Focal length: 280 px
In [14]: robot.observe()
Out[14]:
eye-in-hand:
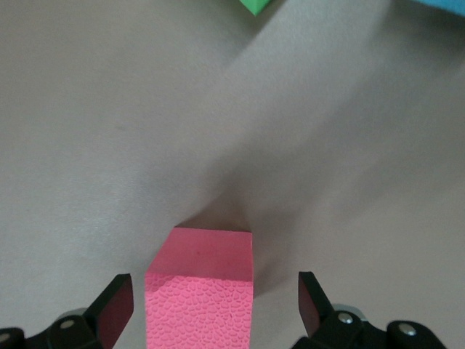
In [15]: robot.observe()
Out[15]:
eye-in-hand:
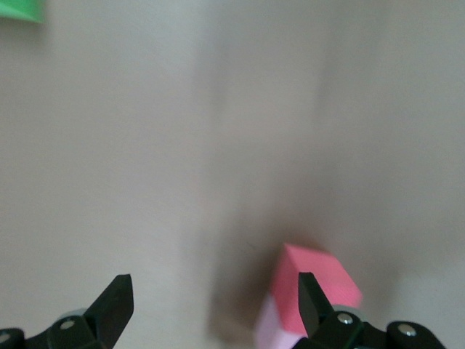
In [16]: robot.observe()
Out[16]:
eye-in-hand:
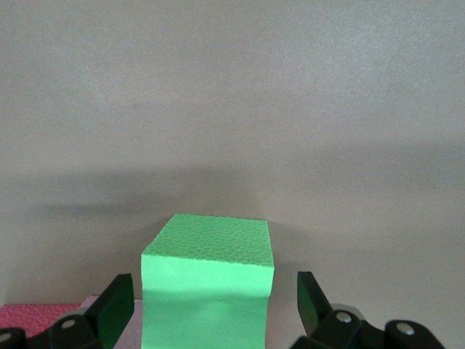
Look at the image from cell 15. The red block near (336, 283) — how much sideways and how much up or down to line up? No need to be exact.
105 millimeters right, 49 millimeters down
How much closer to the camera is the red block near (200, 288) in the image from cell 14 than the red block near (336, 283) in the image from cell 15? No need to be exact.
113 millimeters
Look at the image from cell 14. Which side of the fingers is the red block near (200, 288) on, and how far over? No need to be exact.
6 millimeters left
